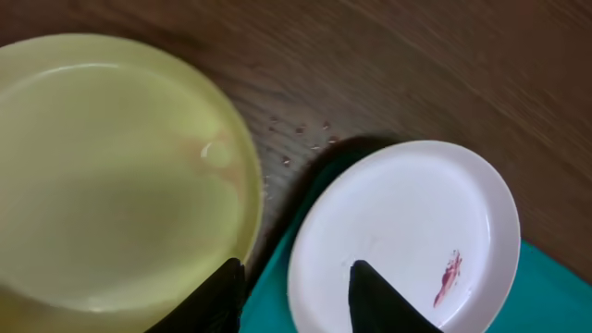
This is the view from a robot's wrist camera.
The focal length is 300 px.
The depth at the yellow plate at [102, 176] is 18.7 centimetres.
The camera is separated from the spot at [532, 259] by 28.0 centimetres.
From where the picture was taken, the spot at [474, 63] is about 25.5 centimetres away.
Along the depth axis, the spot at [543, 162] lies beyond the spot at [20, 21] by 11.4 centimetres.
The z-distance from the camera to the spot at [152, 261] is 19.8 centimetres.
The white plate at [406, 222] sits 23.2 centimetres from the camera.
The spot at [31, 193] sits 17.8 centimetres from the camera.
